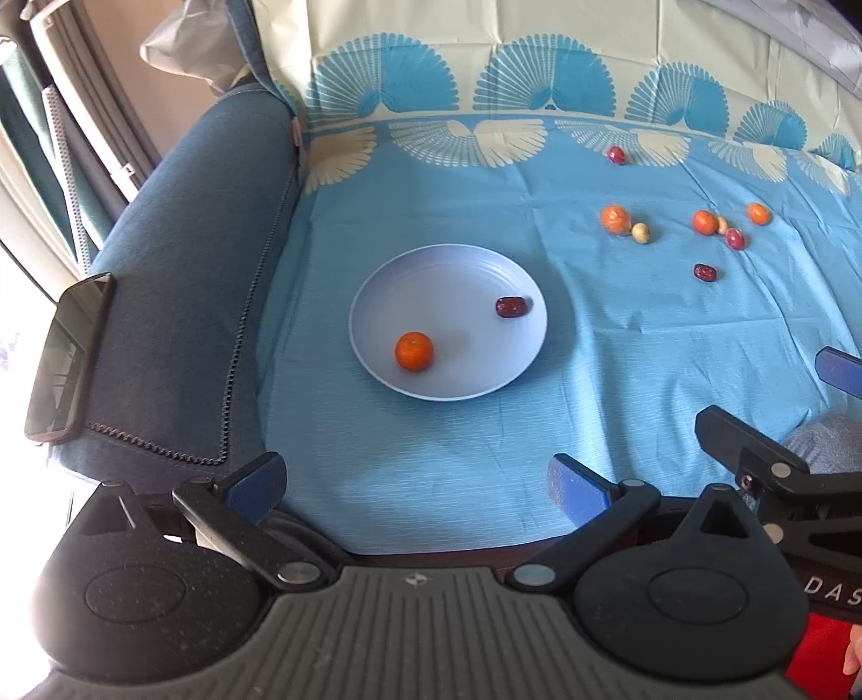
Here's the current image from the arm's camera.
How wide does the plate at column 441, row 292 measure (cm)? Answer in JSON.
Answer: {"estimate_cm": 19.9}
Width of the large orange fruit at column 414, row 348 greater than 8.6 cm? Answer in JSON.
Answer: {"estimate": false}
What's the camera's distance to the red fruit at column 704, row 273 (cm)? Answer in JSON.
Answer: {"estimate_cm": 40.0}
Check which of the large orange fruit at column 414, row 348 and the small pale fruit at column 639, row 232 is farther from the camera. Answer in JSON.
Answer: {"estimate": "small pale fruit"}
